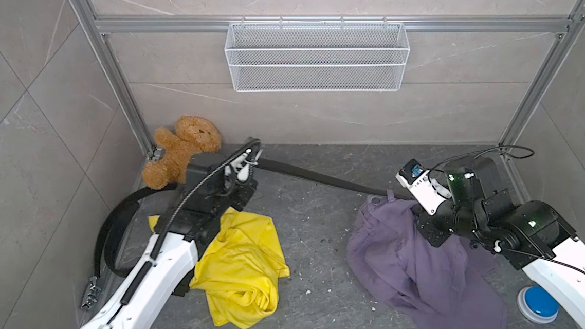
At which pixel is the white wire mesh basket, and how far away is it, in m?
(290, 50), 0.991 m
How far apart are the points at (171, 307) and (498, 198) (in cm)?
74.9
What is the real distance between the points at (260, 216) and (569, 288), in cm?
75.0
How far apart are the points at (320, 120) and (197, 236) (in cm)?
71.4
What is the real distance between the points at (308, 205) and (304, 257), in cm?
17.0
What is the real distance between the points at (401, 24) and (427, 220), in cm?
53.1
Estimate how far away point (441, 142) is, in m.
1.25
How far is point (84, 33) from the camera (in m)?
0.92
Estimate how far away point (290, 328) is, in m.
0.86
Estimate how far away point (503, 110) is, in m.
1.17
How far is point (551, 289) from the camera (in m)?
0.46
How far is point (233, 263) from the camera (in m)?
0.88
